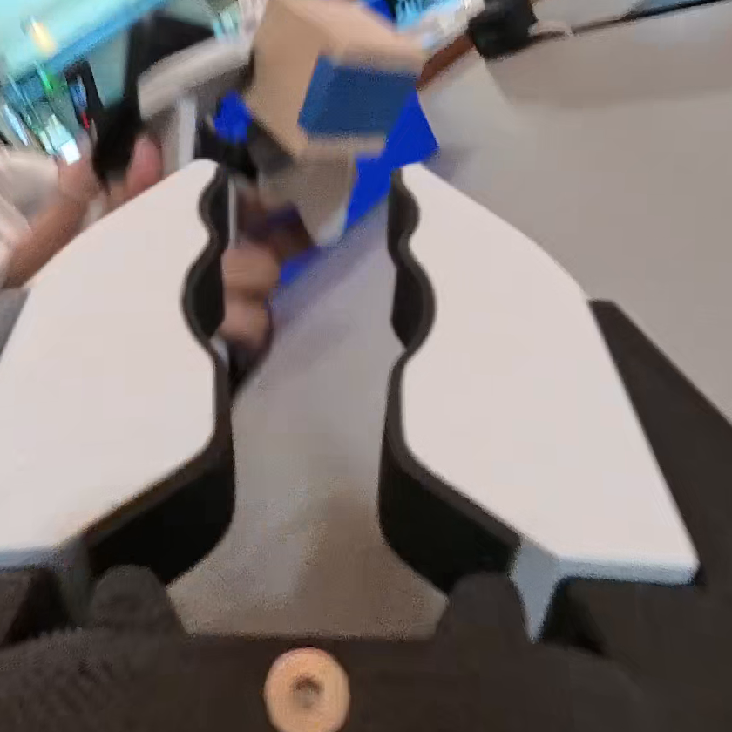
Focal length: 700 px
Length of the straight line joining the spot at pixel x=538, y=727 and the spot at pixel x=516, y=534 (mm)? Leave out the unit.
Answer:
18
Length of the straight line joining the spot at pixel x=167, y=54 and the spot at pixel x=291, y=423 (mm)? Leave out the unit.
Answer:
212
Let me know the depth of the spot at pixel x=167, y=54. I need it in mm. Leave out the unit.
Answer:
318
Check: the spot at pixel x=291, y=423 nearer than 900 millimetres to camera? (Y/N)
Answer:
Y.
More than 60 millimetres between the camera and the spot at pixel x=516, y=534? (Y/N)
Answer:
Y.
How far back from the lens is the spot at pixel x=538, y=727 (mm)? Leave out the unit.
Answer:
57
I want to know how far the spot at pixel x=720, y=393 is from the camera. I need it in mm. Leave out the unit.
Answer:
263
